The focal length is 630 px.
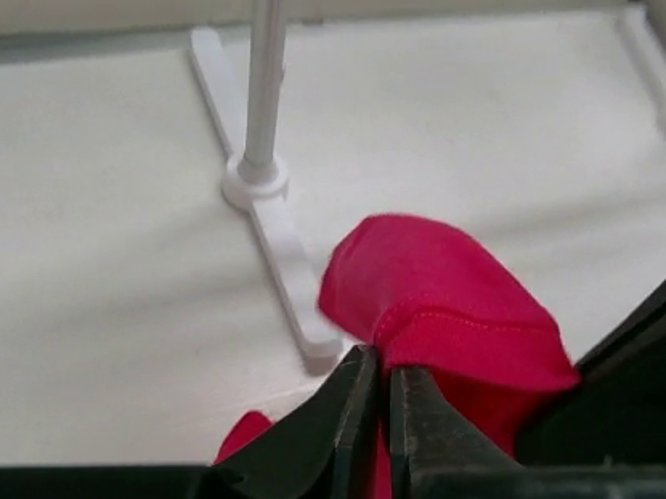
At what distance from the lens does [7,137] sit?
0.597m

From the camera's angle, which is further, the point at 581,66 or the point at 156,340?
the point at 581,66

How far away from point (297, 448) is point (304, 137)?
0.574 m

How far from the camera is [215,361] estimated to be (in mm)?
509

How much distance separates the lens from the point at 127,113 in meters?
0.629

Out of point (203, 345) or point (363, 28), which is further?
point (363, 28)

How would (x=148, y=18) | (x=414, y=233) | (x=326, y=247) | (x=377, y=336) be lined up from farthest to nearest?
(x=148, y=18)
(x=326, y=247)
(x=414, y=233)
(x=377, y=336)

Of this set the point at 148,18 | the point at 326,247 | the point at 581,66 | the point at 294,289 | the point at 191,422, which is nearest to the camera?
the point at 191,422

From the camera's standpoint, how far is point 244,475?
0.241 feet

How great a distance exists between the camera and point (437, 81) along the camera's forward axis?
0.711 meters

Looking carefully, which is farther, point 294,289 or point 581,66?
point 581,66

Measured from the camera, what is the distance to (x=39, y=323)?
1.669 ft

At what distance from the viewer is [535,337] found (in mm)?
160

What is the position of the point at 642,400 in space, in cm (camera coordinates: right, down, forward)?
(7.8, 3.8, 14.8)

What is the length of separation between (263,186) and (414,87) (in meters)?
0.235

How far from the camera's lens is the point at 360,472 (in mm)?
95

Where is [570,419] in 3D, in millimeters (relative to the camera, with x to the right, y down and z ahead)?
(63, 45, 157)

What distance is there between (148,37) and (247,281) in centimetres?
30.4

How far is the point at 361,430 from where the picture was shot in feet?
0.320

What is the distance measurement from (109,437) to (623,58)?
729mm

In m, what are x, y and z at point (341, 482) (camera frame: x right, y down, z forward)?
(0.001, 0.029, 0.076)

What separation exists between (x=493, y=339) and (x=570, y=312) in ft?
1.514
